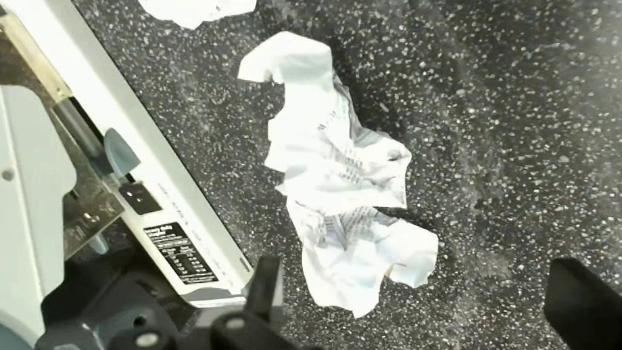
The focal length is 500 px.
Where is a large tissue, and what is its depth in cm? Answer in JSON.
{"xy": [339, 160], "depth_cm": 25.0}
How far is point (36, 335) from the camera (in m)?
0.288
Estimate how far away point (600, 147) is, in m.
0.256
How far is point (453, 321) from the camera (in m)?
0.373
